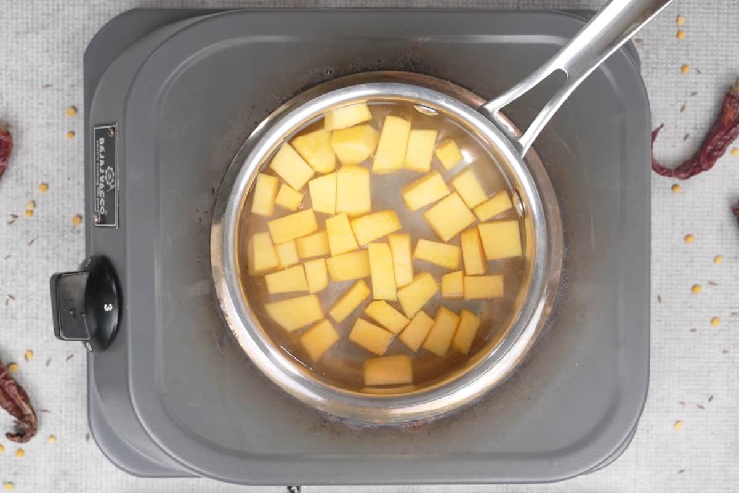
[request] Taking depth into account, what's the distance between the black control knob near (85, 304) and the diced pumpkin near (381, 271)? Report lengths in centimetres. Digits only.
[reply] 15
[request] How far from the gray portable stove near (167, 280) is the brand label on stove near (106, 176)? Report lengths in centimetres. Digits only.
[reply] 6
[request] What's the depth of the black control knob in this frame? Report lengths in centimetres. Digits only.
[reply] 49
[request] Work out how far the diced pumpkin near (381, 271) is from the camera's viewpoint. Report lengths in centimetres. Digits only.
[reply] 49
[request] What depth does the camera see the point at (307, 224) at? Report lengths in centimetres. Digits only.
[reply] 49
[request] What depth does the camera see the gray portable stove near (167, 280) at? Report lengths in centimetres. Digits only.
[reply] 49
